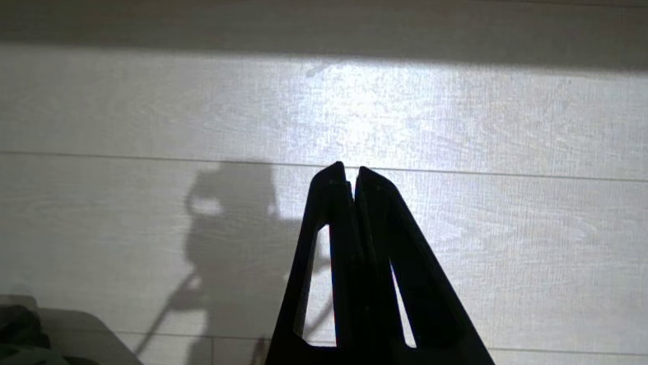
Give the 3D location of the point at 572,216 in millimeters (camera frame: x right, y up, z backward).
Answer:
(269, -37, -578)

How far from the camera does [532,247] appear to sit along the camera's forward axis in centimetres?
57.6

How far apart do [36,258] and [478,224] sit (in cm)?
48.4

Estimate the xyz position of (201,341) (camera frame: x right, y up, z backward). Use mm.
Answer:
(-136, -174, -567)

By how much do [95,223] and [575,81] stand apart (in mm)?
546

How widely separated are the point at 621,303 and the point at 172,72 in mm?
552

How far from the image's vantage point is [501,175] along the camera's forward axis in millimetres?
578

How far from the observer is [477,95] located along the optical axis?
58.2cm

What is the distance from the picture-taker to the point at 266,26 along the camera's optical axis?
22.92 inches

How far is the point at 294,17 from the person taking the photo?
0.58 metres

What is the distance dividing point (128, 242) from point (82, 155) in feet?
0.35

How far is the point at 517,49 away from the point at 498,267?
0.24m

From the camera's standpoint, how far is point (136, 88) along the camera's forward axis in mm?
576

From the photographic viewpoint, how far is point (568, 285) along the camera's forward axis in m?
0.58

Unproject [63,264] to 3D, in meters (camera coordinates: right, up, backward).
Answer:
(-0.287, -0.091, -0.566)

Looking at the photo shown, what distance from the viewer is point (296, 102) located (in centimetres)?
58.0

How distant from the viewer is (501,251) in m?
0.57

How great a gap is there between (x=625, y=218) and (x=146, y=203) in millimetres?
523
